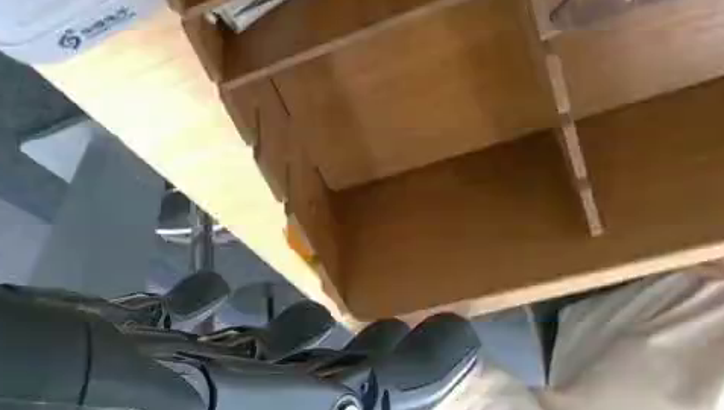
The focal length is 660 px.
Measured from the camera, pixel (475, 175) is 0.28 metres away.
Measured from the camera, pixel (474, 79) is 0.26 metres away.
Measured from the camera, pixel (706, 286) is 0.78 metres away.
Measured from the camera, pixel (386, 76) is 0.26 metres away.
